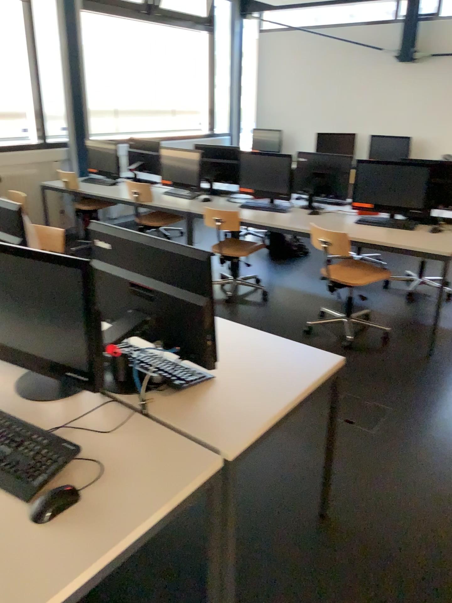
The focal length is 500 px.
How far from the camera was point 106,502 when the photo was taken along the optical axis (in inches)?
45.2

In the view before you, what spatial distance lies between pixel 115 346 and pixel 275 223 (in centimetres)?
273

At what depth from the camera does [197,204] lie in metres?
4.50

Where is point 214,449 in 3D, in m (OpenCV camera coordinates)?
(-0.03, 0.41, 1.34)

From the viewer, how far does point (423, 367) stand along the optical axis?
3.26 metres

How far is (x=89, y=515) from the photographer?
1.11 m

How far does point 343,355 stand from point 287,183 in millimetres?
1839

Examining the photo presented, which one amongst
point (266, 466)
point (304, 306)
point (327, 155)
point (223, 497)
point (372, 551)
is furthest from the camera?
point (327, 155)

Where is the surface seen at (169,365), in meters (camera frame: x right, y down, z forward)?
(-0.18, 0.23, 1.62)

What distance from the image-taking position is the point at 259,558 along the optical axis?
186cm

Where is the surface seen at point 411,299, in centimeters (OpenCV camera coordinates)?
(153, 3, 410)

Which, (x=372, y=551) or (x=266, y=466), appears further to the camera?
(x=266, y=466)

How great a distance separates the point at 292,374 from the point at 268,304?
251cm

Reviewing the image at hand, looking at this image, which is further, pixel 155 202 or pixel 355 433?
pixel 155 202

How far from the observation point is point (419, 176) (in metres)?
3.74

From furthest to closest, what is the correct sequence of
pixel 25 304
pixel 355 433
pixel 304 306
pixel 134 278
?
pixel 304 306 → pixel 355 433 → pixel 134 278 → pixel 25 304

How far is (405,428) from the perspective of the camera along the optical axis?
2643mm

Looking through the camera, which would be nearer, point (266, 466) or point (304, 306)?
point (266, 466)

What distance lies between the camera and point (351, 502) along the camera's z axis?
2.16 meters

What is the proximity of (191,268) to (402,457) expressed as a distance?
63.2 inches

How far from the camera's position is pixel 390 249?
3.53 meters

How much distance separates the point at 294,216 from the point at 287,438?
2058 millimetres

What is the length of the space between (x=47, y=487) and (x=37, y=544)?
5.7 inches
